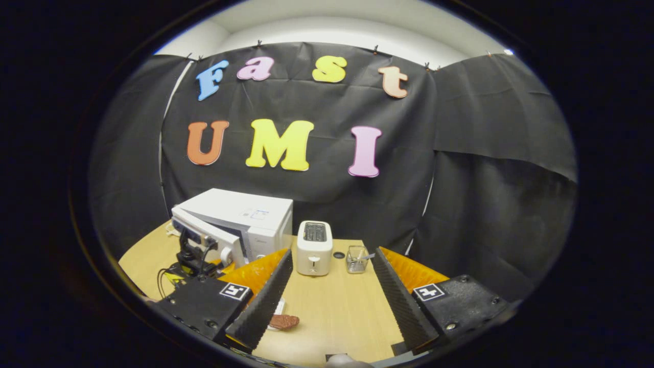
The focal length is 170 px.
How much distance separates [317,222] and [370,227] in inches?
15.87

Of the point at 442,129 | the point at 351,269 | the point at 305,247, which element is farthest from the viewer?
the point at 442,129

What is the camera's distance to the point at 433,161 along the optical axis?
32.70 inches

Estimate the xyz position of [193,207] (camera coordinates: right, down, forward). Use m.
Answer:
(-0.485, 0.080, 0.434)

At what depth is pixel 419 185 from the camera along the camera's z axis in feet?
2.84

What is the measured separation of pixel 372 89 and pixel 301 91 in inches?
15.96

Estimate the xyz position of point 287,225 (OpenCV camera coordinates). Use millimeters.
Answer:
(-159, 163, 598)

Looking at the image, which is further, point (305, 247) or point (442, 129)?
point (442, 129)

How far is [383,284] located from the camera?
10.6 cm

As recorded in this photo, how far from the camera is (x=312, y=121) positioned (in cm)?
81.9

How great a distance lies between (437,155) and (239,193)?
42.51 inches

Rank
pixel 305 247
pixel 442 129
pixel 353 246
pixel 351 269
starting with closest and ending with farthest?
pixel 305 247 → pixel 351 269 → pixel 353 246 → pixel 442 129

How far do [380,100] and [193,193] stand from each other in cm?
134.0

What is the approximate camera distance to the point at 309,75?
0.74 metres

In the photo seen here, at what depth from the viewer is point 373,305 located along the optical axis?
0.39 meters

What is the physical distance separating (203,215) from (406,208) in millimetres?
1003

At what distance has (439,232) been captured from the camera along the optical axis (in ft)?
2.42

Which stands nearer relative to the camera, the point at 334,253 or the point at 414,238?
the point at 334,253

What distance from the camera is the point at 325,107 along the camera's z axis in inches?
31.45

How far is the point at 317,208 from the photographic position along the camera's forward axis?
89.3 centimetres

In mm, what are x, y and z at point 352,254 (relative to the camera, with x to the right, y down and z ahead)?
(91, 298, 595)

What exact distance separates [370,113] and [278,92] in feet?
1.77

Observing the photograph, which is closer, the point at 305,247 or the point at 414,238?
the point at 305,247
